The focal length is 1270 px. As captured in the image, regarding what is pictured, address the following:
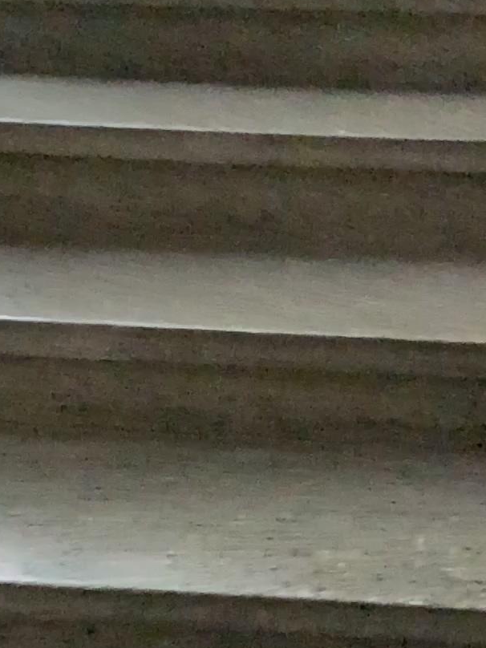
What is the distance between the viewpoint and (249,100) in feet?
5.88

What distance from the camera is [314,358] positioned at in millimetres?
1499

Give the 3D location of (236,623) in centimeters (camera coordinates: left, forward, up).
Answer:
(1, 129, -30)

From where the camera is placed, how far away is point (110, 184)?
1781 millimetres

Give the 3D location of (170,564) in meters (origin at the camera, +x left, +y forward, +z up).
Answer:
(0.07, 1.30, -0.25)

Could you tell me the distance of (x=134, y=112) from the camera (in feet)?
5.91

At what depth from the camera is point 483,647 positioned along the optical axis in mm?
1248

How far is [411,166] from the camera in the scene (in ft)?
5.55

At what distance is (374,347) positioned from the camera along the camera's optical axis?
1479 mm

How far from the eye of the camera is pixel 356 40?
1.99 metres

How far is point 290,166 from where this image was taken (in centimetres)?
172
